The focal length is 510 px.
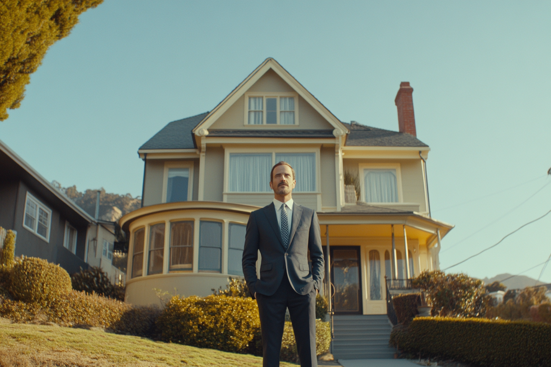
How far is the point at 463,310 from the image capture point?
1298 cm

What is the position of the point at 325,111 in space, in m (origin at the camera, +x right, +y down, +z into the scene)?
(1.86, -2.67, 18.97)

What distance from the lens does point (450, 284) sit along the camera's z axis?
13.4 m

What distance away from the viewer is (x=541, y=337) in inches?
358

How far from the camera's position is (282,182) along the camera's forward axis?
15.3 ft

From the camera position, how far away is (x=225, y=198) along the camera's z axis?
714 inches

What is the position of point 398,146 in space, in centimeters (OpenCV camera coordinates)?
(481, -145, 2005)

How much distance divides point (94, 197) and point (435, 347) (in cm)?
6106

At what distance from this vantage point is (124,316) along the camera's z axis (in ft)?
39.1

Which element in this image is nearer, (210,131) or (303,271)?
(303,271)

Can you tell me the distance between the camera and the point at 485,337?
10055mm

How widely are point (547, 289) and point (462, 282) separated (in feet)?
67.3

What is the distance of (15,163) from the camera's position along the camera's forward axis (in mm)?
15102

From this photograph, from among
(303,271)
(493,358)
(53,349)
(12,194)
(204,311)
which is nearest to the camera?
(303,271)

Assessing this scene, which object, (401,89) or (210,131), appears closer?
(210,131)

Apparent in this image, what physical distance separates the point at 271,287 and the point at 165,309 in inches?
335

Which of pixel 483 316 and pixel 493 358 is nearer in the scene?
pixel 493 358

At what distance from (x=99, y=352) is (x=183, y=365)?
134cm

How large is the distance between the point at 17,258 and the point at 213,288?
5210 millimetres

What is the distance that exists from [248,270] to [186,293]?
10.8 meters

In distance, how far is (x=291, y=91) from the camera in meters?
19.8

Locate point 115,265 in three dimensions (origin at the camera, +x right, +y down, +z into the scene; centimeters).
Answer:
(-1486, 765, 4762)

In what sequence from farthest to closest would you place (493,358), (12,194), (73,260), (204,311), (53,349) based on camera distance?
(73,260) → (12,194) → (204,311) → (493,358) → (53,349)
